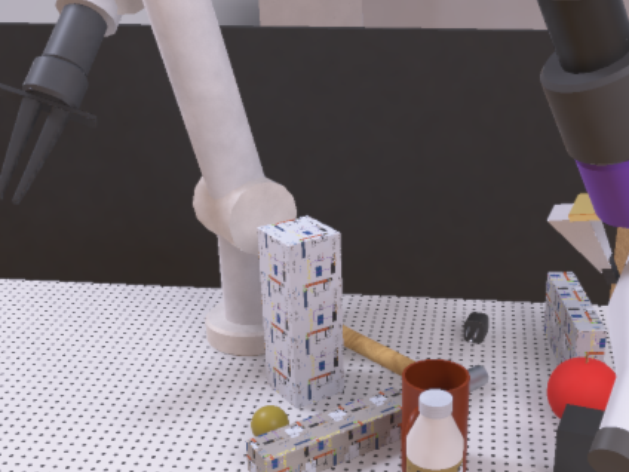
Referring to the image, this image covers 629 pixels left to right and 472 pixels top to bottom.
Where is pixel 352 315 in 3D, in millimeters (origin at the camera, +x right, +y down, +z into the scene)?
(55, 115, 1298)

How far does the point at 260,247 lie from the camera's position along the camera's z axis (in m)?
1.05

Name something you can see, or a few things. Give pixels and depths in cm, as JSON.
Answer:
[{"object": "charger", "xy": [475, 328], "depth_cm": 119.3}, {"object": "box", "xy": [325, 440], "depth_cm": 93.5}]

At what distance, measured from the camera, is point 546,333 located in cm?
120.9

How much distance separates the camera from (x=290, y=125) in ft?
4.66

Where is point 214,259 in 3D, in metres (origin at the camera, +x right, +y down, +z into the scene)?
(-0.168, 0.039, 1.529)

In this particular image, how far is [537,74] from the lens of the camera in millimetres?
1322

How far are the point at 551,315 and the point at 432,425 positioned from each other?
1.463ft

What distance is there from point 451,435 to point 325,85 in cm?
72.7

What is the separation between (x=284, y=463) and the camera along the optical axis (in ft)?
3.00

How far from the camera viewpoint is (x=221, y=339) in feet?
3.92

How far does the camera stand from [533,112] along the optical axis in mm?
1343

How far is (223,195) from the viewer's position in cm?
113.5
